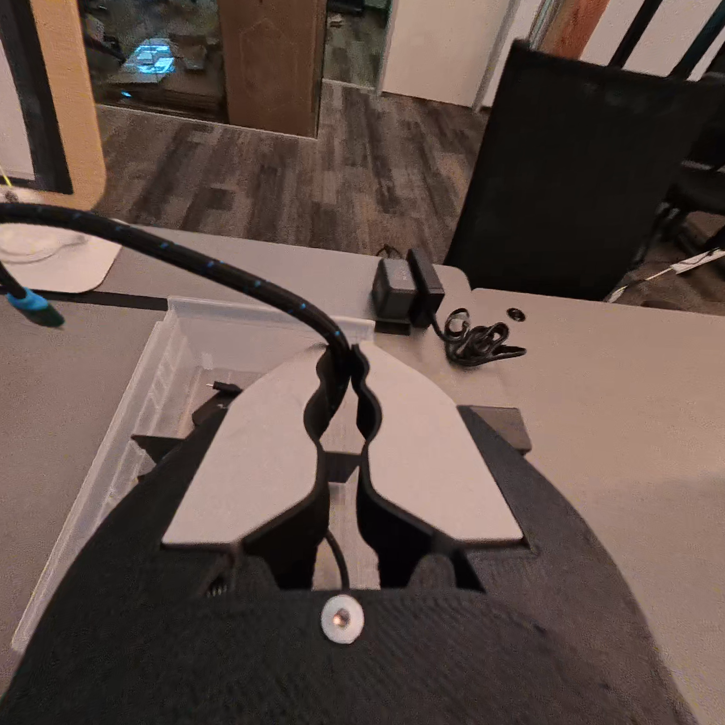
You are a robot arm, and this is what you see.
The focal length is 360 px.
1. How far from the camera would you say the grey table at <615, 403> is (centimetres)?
Close to 56.1 cm.
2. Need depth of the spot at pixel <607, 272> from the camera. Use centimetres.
Roughly 87.6 cm.
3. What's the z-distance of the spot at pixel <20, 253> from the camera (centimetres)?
Looks like 46.4 cm.
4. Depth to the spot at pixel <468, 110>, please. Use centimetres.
Around 354.3 cm.
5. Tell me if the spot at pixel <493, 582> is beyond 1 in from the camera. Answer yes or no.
Yes
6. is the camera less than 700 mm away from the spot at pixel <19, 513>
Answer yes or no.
Yes
